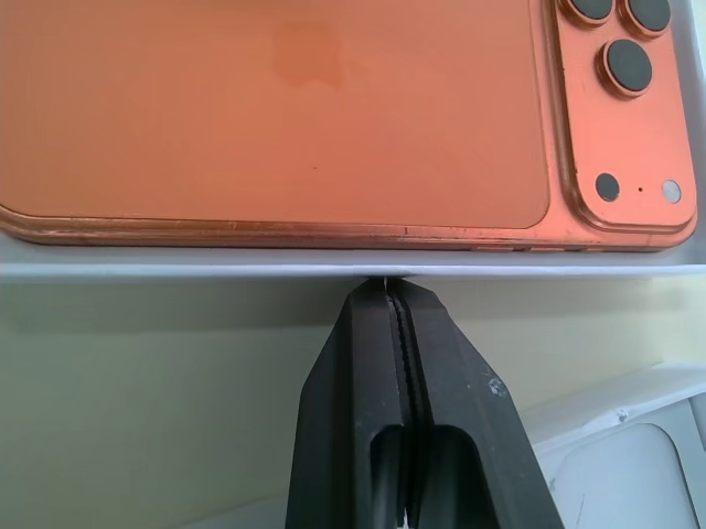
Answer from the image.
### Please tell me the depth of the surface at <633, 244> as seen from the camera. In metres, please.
0.106 metres.

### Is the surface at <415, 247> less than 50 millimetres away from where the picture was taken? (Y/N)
N.

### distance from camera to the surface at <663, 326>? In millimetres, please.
139 millimetres.

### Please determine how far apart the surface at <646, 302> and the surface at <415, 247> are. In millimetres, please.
98 millimetres.

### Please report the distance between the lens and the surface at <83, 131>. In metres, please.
0.073 metres.

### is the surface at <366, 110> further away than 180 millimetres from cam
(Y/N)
N.

